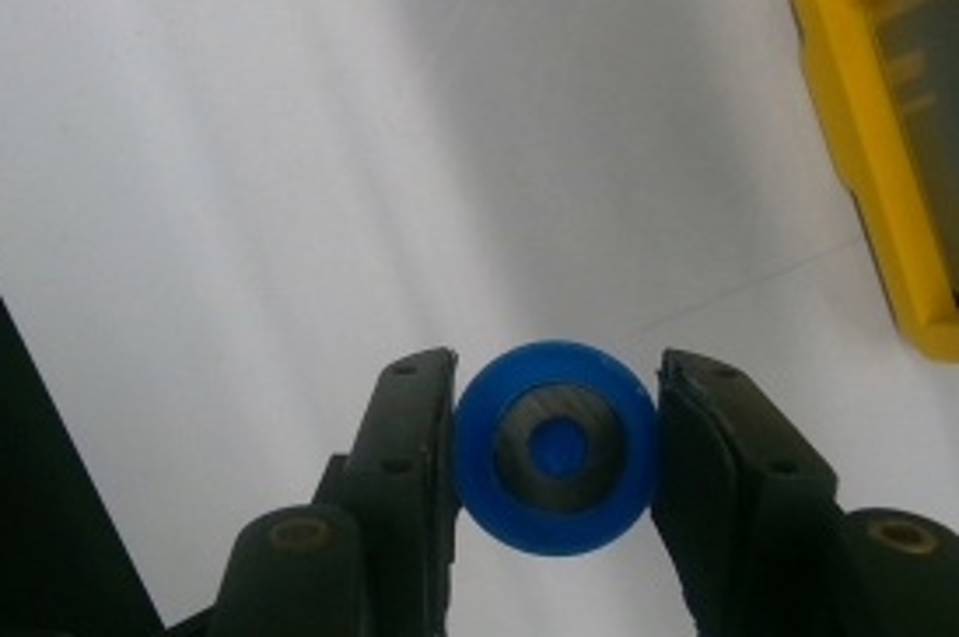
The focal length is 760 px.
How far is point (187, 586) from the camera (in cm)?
29.0
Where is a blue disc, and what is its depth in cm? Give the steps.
Pixel: (544, 369)
Edges: (456, 448), (656, 448)
Apparent size = 656 - 456 = 200 px
Actual size ~ 2.4 cm
Depth = focal length * actual size / apparent size = 760 * 2.4 / 200 = 9.1 cm
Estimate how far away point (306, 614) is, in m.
0.061
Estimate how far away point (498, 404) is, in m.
0.090
